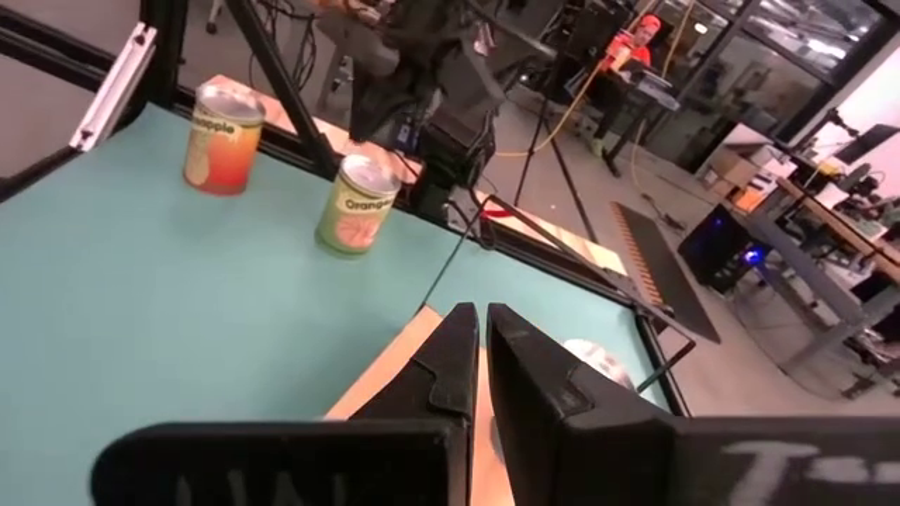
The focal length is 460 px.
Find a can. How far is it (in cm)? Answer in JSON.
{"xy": [229, 111], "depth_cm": 45.7}
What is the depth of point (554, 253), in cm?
72.9
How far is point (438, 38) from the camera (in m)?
0.356
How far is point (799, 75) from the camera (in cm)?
405.6
